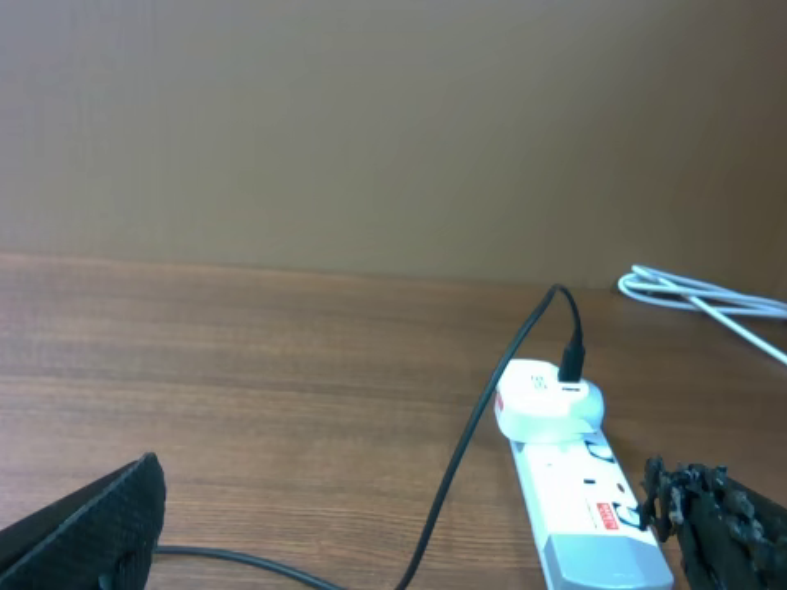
forward end effector travel left to the black plug near x=573, y=359 = 0.23 m
required lateral move for the black plug near x=573, y=359 = Right
